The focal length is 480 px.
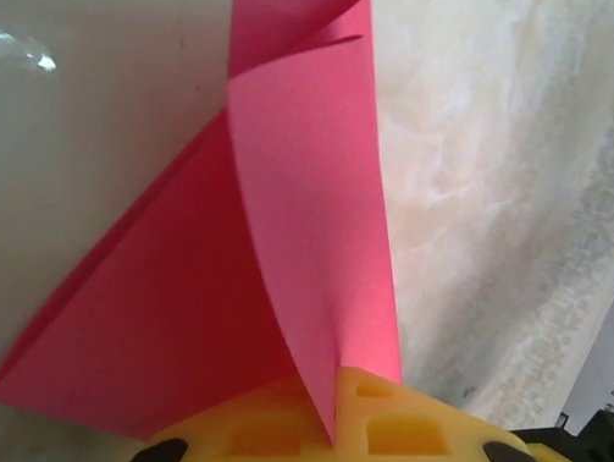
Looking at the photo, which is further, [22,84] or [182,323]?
[182,323]

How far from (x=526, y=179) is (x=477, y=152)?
0.162 ft

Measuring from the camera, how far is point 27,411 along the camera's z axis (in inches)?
2.54

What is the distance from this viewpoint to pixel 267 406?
0.243 ft

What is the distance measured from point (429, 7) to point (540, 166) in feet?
0.344

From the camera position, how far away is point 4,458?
6.5 centimetres

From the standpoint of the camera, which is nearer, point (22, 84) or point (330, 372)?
point (22, 84)

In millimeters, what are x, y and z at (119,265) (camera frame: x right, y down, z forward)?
(-24, 4, 63)

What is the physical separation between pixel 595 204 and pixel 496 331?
11.4 cm

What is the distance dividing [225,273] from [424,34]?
0.059 meters

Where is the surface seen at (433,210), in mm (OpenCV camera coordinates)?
(33, -5, 124)

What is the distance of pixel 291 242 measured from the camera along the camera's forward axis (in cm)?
6.9

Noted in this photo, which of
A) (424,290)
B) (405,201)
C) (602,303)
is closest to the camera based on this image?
(405,201)

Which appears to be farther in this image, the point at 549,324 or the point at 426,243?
the point at 549,324

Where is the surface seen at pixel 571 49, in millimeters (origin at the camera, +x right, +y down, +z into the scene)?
(86, -59, 149)

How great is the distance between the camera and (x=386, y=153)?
0.323 feet

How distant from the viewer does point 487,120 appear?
125 mm

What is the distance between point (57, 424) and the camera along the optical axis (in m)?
0.068

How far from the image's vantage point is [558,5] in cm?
12.9

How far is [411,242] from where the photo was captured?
4.80 inches

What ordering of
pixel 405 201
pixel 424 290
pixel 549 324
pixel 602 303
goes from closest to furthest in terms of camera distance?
pixel 405 201 < pixel 424 290 < pixel 549 324 < pixel 602 303

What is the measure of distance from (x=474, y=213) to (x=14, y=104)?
125 mm

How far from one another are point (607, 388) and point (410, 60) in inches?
29.01
